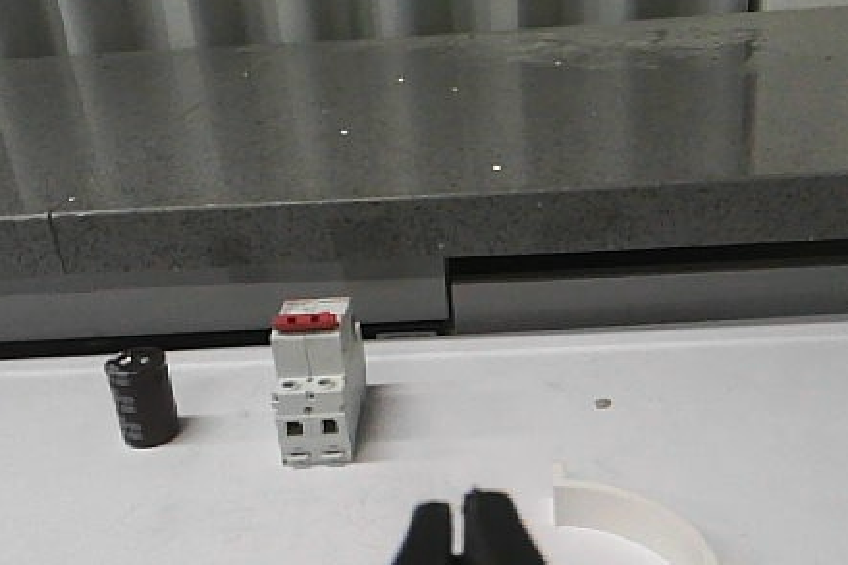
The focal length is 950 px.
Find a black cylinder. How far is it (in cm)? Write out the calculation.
Position in the image: (137, 373)
Edges: (131, 349), (155, 446)
Size in pixels = √((155 - 131)² + (446 - 349)²) = 100 px
Real size ≈ 5.3 cm
Distance from the camera = focal length × real size / size in pixels = 950 × 5.3 / 100 = 50.4 cm
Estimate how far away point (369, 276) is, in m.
0.587
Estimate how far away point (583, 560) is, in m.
0.402
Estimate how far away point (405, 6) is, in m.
1.083
